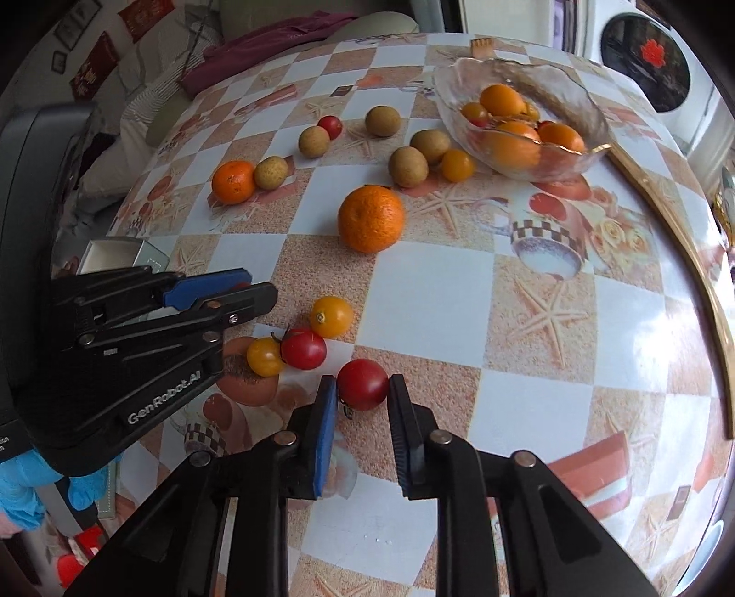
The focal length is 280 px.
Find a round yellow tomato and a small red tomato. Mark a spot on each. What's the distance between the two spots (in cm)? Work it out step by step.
Round yellow tomato: at (330, 318), depth ~ 13.3 cm
Small red tomato: at (302, 347), depth ~ 13.3 cm
Offset in the image plane ~ 2.0 cm
Depth offset = 13.3 - 13.3 = 0.0 cm
Distance = sqrt(offset in the image plane**2 + depth offset**2) = sqrt(2.0**2 + 0.0**2) = 2.0 cm
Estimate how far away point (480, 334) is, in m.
0.131
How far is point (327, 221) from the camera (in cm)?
17.5
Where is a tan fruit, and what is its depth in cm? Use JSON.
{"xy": [269, 175], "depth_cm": 18.3}
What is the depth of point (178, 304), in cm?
13.2
